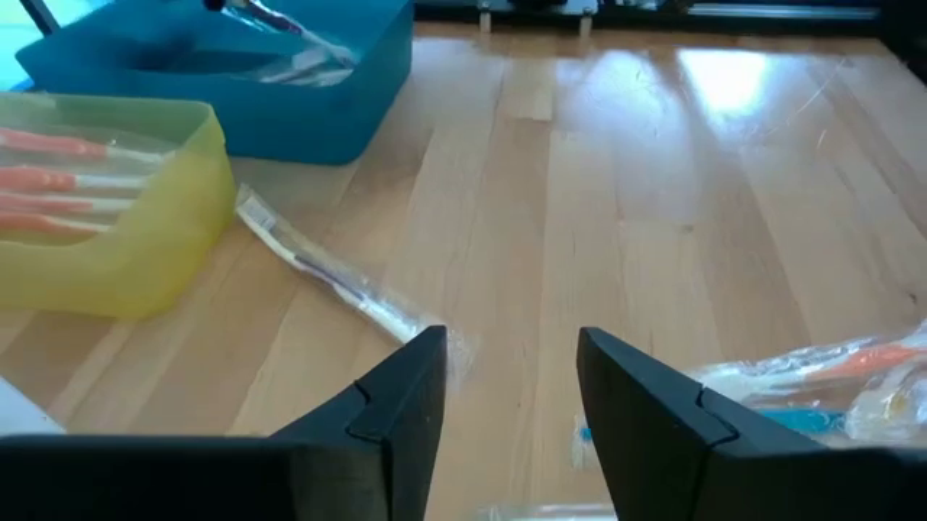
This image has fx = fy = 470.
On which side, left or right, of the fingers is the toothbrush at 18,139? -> left
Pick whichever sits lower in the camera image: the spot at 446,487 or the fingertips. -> The spot at 446,487
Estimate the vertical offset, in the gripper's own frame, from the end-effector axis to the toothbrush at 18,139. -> Up by 3.1 cm
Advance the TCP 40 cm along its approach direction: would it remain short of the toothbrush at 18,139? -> No
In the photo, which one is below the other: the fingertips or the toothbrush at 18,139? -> The fingertips
